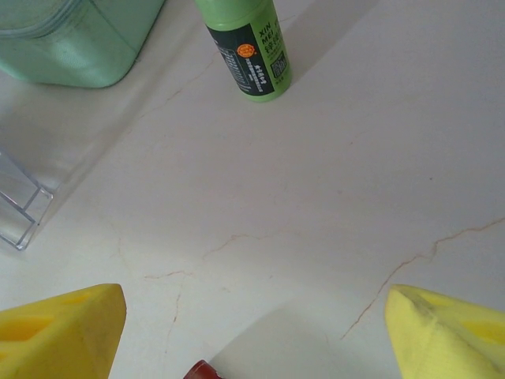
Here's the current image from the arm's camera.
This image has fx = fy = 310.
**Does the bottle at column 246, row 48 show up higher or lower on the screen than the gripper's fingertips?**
higher

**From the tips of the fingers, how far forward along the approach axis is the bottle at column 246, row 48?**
6.8 in

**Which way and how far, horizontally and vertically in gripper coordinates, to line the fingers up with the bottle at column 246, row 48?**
left 0.2 in, up 2.5 in

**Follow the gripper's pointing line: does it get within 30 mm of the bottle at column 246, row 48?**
nope

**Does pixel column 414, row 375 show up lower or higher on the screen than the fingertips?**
lower

